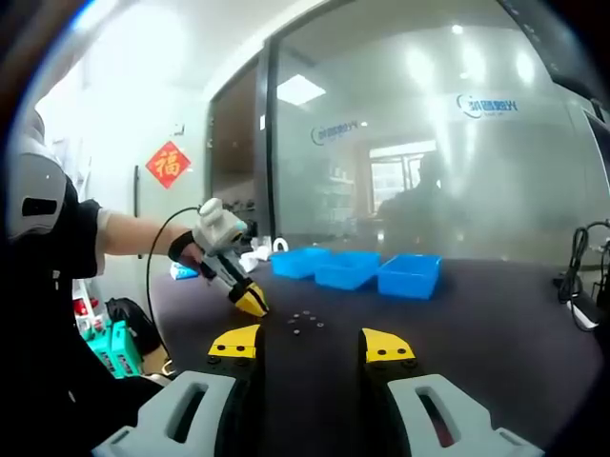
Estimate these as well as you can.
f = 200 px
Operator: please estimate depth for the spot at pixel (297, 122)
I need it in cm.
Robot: 89.7 cm or so.
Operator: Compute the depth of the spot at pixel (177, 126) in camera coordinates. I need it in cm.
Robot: The depth is 134.2 cm.
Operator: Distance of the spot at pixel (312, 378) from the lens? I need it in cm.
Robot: Around 17.6 cm.
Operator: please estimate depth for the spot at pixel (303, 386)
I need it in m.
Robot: Close to 0.164 m.
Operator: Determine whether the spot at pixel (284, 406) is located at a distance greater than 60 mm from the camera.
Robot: yes
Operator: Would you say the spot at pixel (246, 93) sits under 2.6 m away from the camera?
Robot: yes
